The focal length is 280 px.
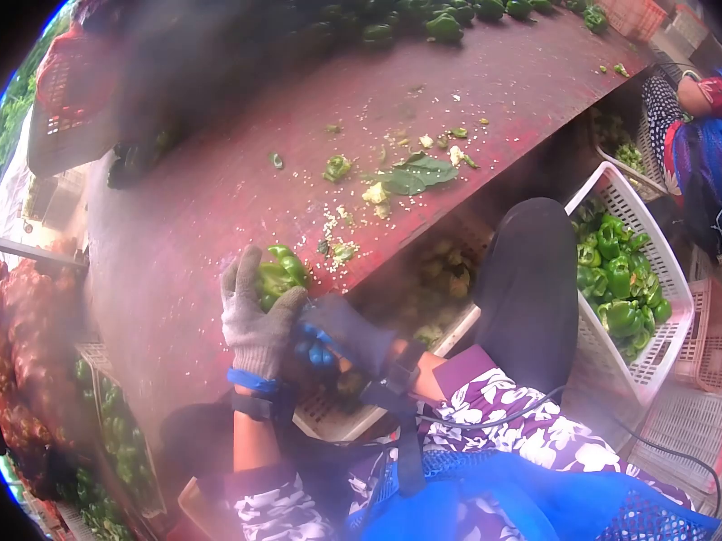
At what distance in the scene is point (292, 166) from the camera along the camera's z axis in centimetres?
45.8

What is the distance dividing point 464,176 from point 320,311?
0.29m

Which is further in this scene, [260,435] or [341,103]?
[341,103]

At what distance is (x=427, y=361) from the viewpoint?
28.5cm

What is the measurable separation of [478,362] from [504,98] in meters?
0.47

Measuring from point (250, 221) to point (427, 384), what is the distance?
0.38 m

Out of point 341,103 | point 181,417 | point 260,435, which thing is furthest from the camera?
point 341,103

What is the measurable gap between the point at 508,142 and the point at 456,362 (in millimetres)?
368

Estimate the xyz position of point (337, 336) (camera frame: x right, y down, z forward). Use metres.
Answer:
(-0.027, 0.074, 0.309)

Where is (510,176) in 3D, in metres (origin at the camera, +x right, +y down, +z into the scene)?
(0.475, -0.312, 0.768)

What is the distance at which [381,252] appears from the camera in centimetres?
39.8

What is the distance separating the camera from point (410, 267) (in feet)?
1.95

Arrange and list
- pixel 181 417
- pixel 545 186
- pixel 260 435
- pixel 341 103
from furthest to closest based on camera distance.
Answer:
1. pixel 545 186
2. pixel 341 103
3. pixel 181 417
4. pixel 260 435

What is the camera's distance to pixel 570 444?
0.17 metres

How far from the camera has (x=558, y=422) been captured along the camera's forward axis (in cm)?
19.7

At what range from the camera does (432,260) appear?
60.1 cm

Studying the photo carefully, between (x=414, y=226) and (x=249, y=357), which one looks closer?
(x=249, y=357)

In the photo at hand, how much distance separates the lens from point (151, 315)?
0.46 meters

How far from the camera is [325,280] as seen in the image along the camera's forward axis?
0.41 meters

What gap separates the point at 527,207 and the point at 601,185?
0.53 meters

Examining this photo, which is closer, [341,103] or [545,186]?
[341,103]

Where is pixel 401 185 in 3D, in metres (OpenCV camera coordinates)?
(0.060, -0.129, 0.406)

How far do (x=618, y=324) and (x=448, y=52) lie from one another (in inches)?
27.96
